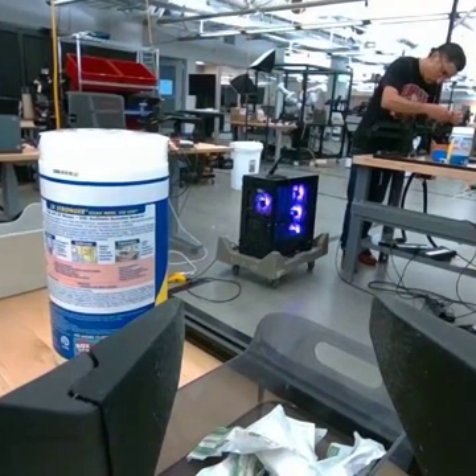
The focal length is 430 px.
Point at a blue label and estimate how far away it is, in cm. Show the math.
Pixel: (103, 238)
Edge pixels: (49, 279), (164, 278)
Size in the image = √((164 - 49)² + (279 - 278)²) = 115 px
True size ≈ 9.8 cm
Distance = focal length × true size / size in the image = 430 × 9.8 / 115 = 36.6 cm
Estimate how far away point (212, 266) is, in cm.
283.0
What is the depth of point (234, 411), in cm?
35.3
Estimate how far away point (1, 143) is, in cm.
253.5
